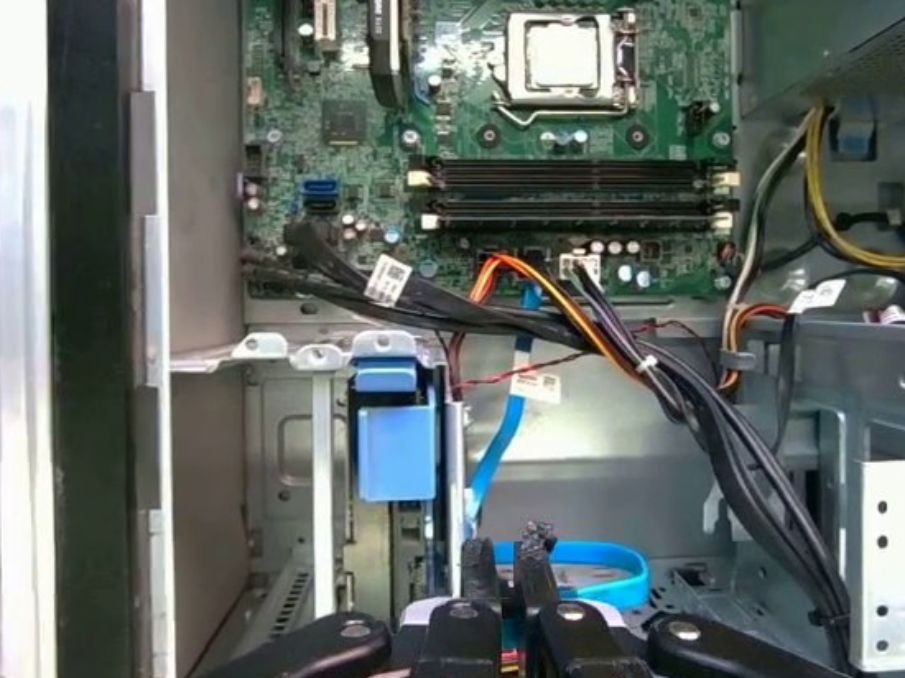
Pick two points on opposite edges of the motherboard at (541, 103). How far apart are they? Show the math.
Physical size: about 24.0 cm
Edge pixels: (245, 103), (731, 103)
Apparent size = 731 - 245 = 486 px
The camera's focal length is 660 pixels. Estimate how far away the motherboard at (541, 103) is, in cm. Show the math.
Distance = focal length * physical size / apparent size = 660 * 24.0 / 486 = 32.6 cm
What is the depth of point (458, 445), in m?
0.193
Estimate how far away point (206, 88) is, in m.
0.268
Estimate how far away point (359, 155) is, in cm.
31.7
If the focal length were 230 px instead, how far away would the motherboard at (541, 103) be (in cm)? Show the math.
Distance = focal length * physical size / apparent size = 230 * 24.0 / 486 = 11.4 cm
